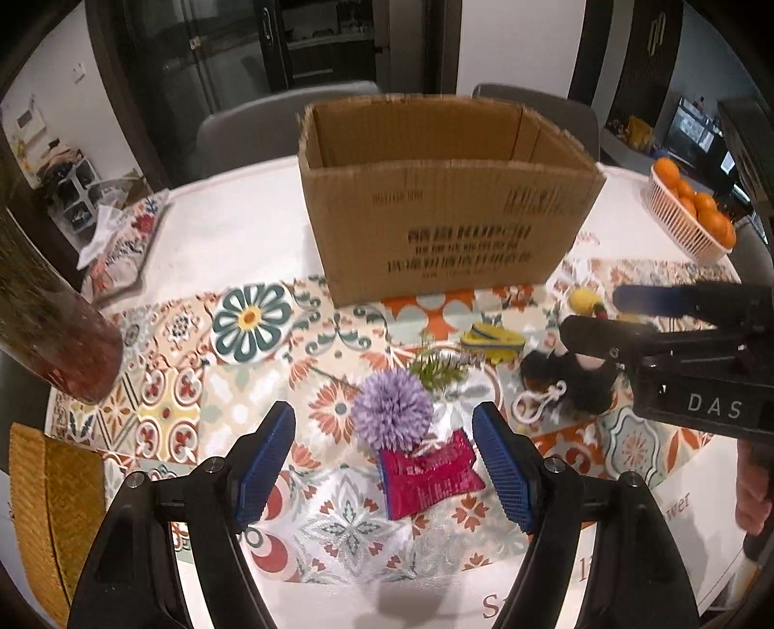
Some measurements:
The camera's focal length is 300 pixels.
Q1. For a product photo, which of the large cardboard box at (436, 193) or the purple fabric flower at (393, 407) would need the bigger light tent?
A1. the large cardboard box

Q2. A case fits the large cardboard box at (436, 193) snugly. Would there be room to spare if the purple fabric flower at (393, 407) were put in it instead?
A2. yes

